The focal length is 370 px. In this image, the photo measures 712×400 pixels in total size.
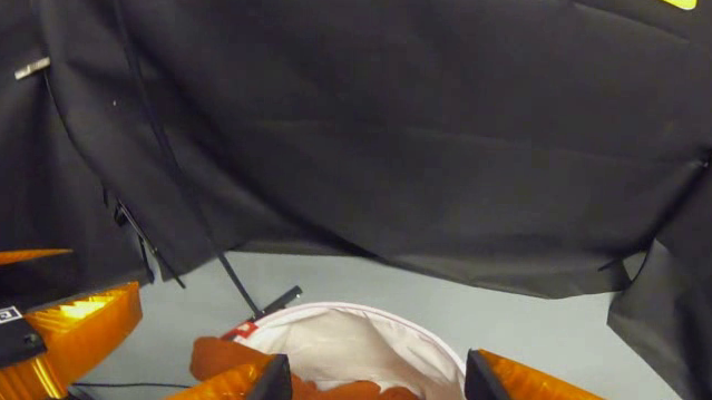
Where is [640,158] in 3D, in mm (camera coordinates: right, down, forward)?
(628, -107, 601)

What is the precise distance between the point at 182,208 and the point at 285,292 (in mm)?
453

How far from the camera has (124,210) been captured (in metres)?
1.007

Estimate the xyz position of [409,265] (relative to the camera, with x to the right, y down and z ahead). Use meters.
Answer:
(0.158, 0.222, 1.032)

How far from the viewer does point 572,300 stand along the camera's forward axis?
0.957m

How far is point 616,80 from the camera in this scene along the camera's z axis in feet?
1.638

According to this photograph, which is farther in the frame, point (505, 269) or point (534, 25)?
point (505, 269)

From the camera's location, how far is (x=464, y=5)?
1.572 ft

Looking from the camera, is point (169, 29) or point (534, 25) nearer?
point (534, 25)

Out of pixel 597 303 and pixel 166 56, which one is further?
pixel 597 303

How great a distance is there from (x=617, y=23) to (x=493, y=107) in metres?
0.315

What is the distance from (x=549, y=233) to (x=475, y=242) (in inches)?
7.79

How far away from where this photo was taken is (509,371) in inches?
4.59

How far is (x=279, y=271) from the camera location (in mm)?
1155

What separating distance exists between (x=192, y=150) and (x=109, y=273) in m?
0.816

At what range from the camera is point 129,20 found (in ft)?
1.877

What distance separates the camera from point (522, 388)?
103 mm
